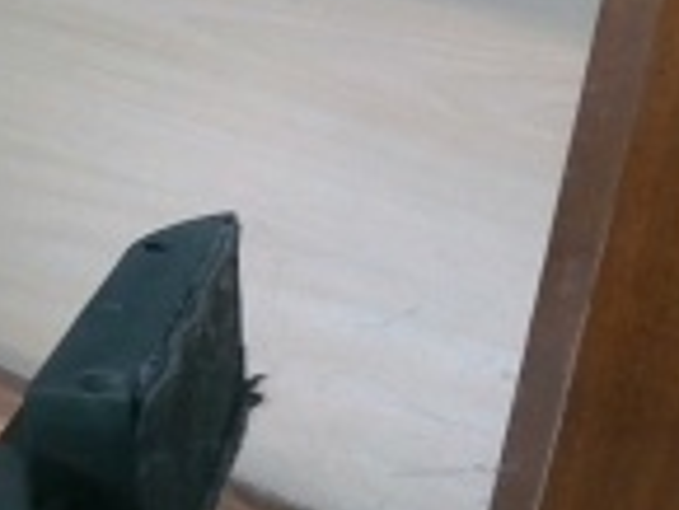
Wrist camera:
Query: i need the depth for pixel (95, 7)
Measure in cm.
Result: approximately 28.8 cm
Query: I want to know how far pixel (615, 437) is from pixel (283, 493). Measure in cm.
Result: approximately 12.0 cm
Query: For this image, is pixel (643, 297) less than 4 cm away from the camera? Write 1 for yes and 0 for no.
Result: 0
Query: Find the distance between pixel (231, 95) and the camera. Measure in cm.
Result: approximately 25.9 cm
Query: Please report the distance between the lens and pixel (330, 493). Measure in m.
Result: approximately 0.191 m
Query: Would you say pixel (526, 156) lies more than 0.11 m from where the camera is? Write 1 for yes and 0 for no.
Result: 1
